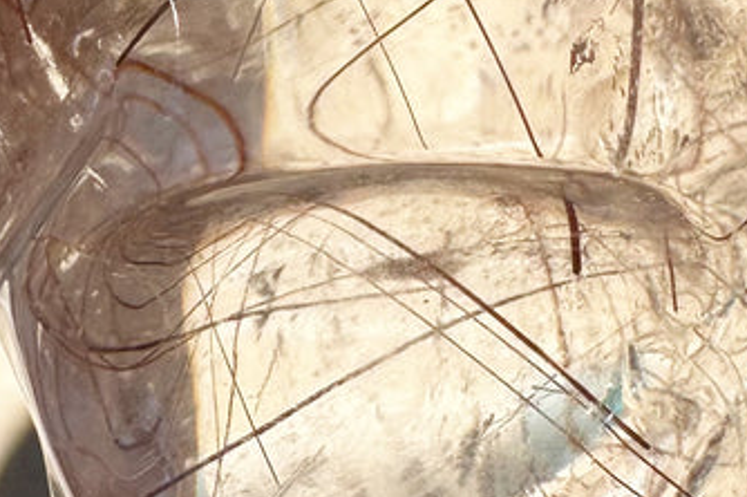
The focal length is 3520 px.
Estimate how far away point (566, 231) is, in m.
0.116
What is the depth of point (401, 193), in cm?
11.6
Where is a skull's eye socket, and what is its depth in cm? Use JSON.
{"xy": [385, 354], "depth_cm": 11.7}
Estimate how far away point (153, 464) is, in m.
0.119
